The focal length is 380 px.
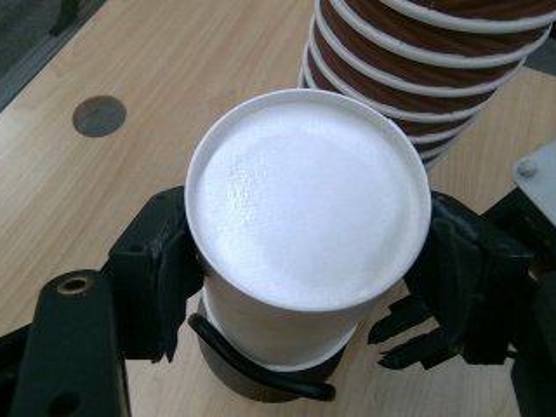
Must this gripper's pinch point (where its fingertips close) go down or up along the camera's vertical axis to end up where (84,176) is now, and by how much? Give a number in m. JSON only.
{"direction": "up", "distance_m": 0.030}

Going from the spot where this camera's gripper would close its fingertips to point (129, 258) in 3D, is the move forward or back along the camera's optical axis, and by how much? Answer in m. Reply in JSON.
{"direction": "back", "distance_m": 0.042}

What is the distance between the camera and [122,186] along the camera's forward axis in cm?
31.6

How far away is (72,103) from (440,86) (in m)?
0.334

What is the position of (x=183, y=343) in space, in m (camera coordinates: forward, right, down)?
(0.266, -0.068, 0.096)

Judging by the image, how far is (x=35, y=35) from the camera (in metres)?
1.244

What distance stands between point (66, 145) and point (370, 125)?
0.319m

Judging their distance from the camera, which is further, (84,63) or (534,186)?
(84,63)

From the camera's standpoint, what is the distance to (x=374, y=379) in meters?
0.267

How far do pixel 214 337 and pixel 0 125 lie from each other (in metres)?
0.323

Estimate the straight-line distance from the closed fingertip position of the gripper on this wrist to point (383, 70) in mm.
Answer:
74

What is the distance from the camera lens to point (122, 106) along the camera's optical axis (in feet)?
1.161

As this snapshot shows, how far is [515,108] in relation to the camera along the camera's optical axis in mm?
388

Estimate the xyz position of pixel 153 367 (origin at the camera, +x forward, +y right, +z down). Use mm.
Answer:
(258, -87, 111)

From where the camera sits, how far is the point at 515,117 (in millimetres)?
383

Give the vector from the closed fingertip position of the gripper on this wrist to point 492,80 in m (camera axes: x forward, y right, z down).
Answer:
(0.033, 0.076, -0.050)

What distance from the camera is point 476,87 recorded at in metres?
0.145

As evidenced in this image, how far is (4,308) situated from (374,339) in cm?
26.0

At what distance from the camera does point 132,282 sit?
72 mm

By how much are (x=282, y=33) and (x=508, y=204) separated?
1.023 ft

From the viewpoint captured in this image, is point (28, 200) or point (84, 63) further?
point (84, 63)

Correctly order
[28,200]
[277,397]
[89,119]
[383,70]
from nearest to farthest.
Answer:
[383,70]
[277,397]
[28,200]
[89,119]

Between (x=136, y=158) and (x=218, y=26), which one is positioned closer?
(x=136, y=158)

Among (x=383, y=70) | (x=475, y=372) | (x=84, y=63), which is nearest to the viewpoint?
(x=383, y=70)

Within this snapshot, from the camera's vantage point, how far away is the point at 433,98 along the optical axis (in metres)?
0.150

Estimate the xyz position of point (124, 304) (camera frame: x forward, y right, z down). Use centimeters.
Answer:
(7.3, -3.0, 1.9)

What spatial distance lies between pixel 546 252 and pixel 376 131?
11.9 centimetres
